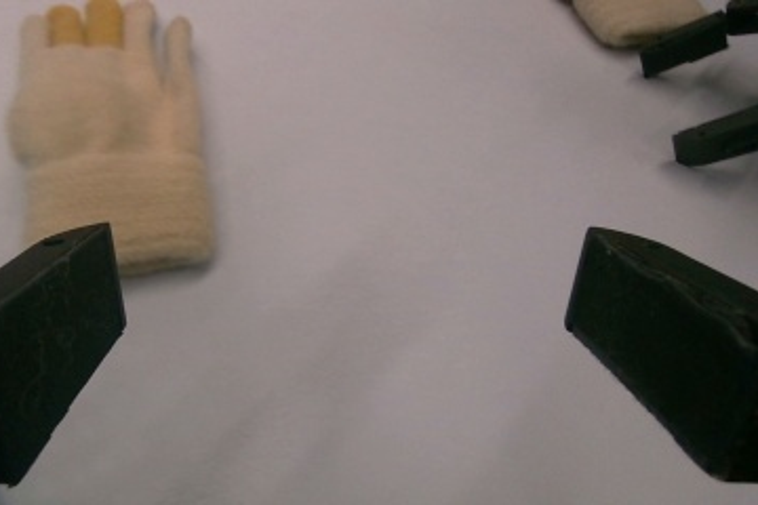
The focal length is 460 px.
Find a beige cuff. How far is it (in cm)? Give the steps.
Pixel: (137, 192)
Opposite edges: (28, 214), (209, 214)
Apparent size = 209 - 28 = 181 px
True size: about 7.0 cm
Distance = focal length * true size / apparent size = 460 * 7.0 / 181 = 17.8 cm
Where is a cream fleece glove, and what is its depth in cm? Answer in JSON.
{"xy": [104, 116], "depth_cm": 20.2}
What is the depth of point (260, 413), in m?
0.169
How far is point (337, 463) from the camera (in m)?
0.162
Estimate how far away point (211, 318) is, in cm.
18.7
